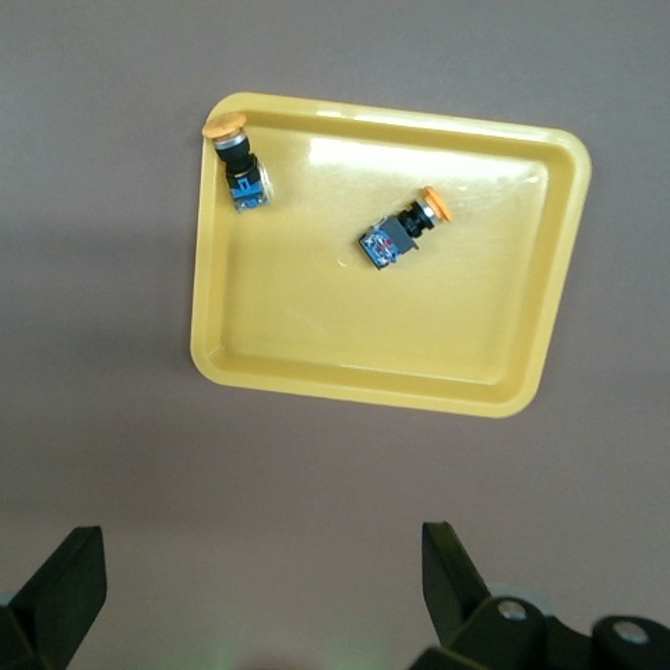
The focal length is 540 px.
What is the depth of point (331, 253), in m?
0.51
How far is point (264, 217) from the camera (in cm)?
50.5
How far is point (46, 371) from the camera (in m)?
0.56
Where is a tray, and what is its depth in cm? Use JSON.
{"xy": [443, 331], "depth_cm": 52.6}
